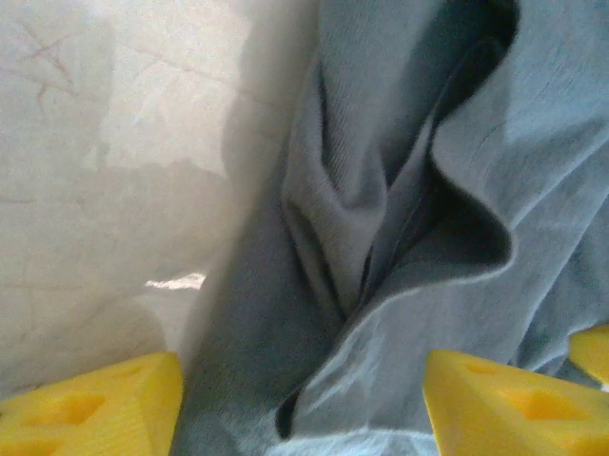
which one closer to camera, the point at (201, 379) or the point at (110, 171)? The point at (110, 171)
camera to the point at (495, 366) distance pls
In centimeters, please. ~7.8 cm
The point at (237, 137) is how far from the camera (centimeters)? ~8.6 cm
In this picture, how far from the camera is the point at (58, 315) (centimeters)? ~7.7 cm
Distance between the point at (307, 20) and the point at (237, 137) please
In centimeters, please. ~3.2 cm
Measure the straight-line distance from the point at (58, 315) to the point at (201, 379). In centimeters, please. ~4.0 cm
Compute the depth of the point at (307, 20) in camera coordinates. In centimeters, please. ~8.6 cm
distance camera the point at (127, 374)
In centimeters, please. ~7.8 cm
